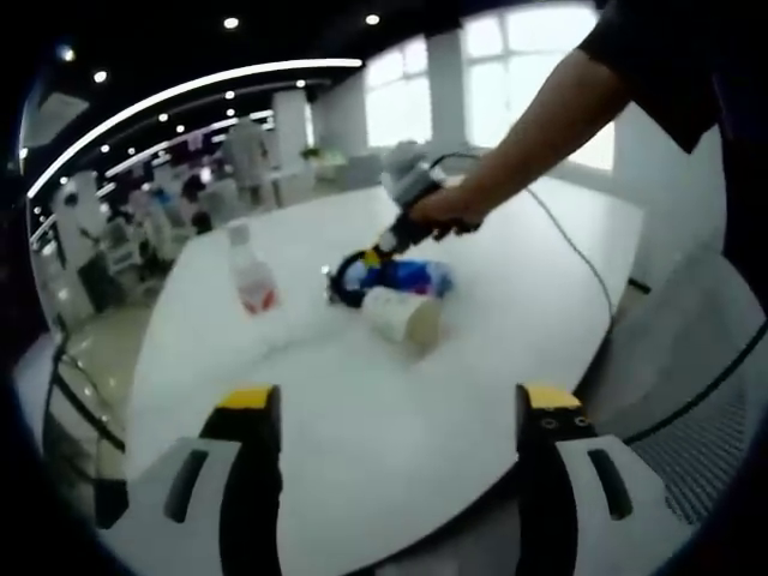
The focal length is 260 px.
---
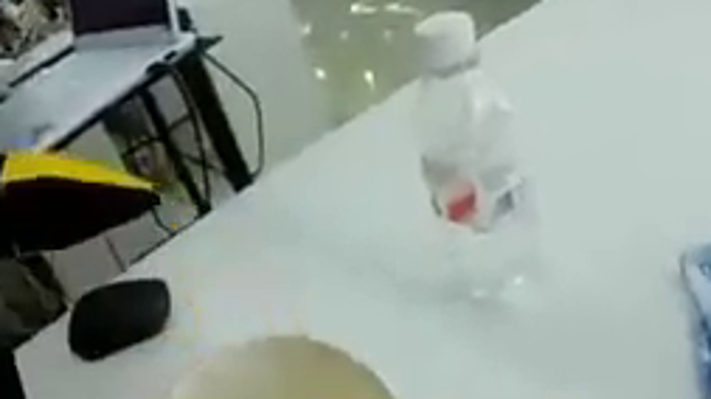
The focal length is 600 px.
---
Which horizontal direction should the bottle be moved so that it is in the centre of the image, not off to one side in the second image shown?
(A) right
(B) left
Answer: B
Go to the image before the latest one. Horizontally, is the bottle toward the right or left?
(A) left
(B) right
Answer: A
